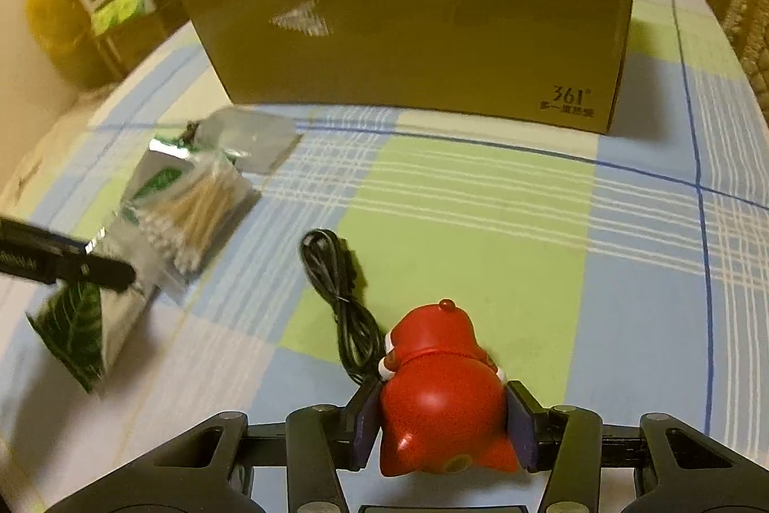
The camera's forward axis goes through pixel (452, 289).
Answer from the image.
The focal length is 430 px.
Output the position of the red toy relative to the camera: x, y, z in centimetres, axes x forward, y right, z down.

(11.9, -0.1, 3.2)

